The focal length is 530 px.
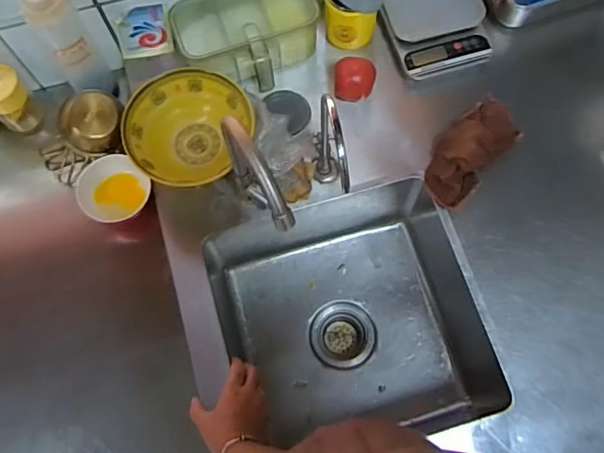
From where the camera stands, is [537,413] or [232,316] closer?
[537,413]

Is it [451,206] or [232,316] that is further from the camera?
[232,316]

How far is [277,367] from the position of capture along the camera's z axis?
35.87 inches

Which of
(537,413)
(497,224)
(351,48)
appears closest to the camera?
(537,413)

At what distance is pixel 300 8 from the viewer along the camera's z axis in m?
0.833

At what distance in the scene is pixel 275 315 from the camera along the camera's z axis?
931 mm

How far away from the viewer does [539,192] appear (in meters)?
0.773

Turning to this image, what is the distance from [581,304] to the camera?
738 mm

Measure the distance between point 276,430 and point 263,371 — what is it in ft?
0.318

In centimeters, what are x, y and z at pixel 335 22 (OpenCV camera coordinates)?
(5.1, -31.1, 80.8)

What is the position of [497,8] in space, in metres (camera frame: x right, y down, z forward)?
(0.318, -0.354, 0.863)

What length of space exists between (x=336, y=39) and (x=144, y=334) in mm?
548

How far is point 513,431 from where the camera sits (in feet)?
2.260

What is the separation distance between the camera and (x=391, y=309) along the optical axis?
3.048ft

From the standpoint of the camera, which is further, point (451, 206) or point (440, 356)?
point (440, 356)

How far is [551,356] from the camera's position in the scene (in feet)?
2.372

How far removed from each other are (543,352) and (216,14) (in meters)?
0.689

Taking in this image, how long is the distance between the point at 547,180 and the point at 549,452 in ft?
1.222

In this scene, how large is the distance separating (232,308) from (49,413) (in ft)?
1.023

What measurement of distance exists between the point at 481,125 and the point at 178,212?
47.0 cm

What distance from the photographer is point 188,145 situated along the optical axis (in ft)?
2.673

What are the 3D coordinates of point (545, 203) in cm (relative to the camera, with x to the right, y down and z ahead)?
(35.5, -3.4, 77.2)

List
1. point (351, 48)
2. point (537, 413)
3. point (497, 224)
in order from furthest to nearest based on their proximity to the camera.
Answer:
point (351, 48), point (497, 224), point (537, 413)
